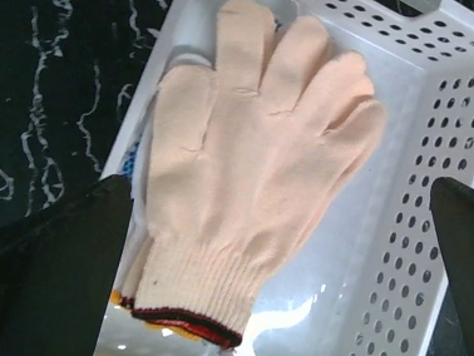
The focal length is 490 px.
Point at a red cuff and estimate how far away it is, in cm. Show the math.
Pixel: (208, 329)
Edge pixels: (145, 308), (241, 341)
Apparent size = sqrt((241 - 145)**2 + (341 - 308)**2) = 102 px
True size ~ 6.0 cm
Distance from the camera = focal length * true size / apparent size = 490 * 6.0 / 102 = 28.8 cm
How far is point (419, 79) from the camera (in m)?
0.385
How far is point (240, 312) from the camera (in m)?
0.297
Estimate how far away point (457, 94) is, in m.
0.348
